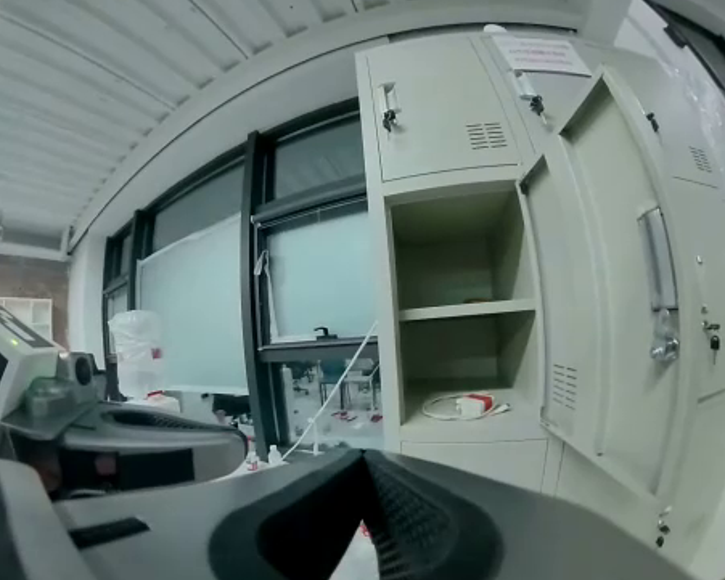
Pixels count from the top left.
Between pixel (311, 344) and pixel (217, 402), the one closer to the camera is pixel (311, 344).
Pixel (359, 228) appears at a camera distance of 1.33 meters.
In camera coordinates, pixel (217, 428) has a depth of 0.12 meters.
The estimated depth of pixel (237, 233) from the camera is 1.62 meters.
